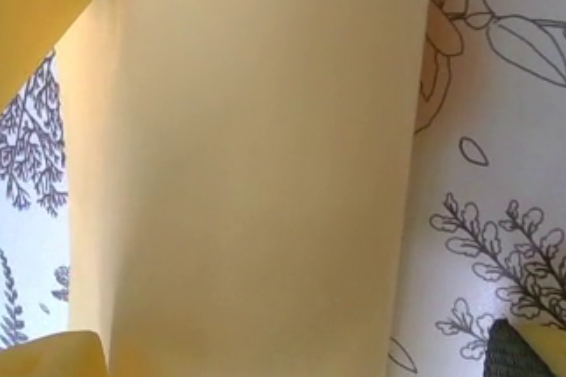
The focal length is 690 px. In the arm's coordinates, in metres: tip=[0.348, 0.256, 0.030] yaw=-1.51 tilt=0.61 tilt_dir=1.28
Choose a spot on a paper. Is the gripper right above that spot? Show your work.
Paper: pixel (270, 81)
Going straight down, the gripper lands at: (314, 345)
Gap right in the image ≈ -0.005 m
Gap up in the image ≈ 0.038 m
Image right, in the arm's axes = (cos(yaw), sin(yaw)) = (cos(-1.51), sin(-1.51)) = (0.061, -0.998)
Image up, in the arm's axes = (-sin(yaw), cos(yaw)) = (0.998, 0.061)
Move = gap right × image right + gap up × image up = -0.005 × (0.061, -0.998) + 0.038 × (0.998, 0.061) = (0.038, 0.007) m
Target = tip + move = (0.348, 0.256) + (0.038, 0.007) = (0.386, 0.263) m
Distance to move = √(0.038² + 0.007²) = 0.039 m
Lined up (within 0.02 m)? 0.039 ≥ 0.02, so no
